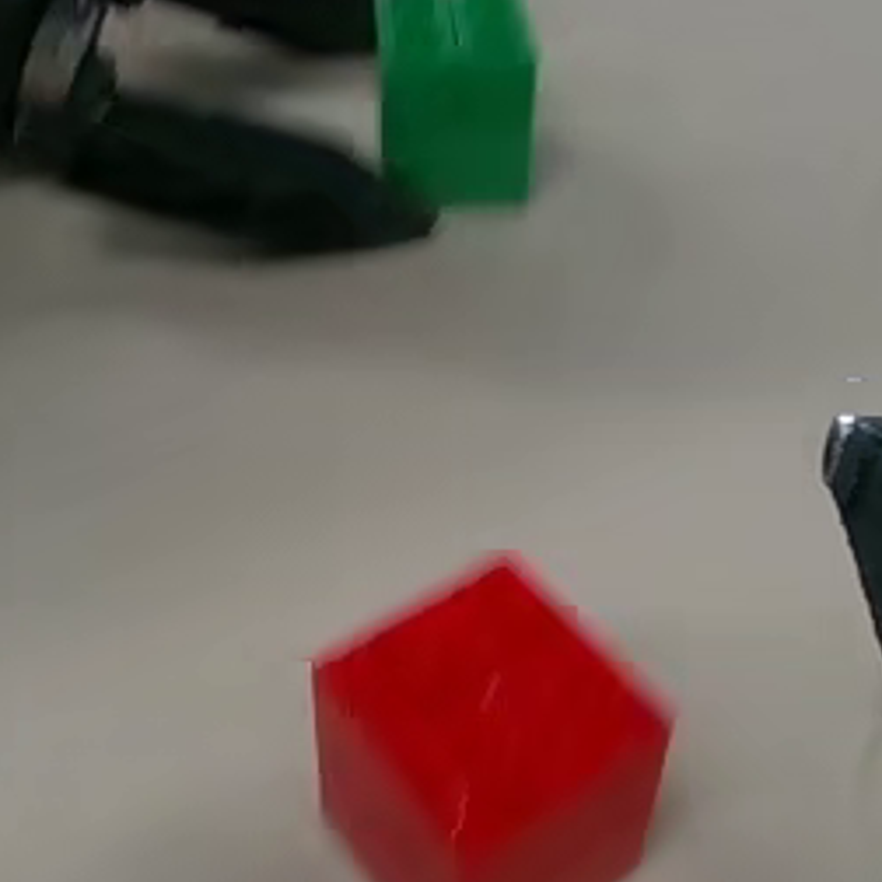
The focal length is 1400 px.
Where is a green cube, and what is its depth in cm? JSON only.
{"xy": [456, 47], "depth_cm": 26.6}
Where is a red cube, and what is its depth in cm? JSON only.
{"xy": [495, 754], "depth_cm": 15.1}
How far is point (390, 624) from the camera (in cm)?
16.5
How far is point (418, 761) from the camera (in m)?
0.151
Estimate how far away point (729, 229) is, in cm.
27.2
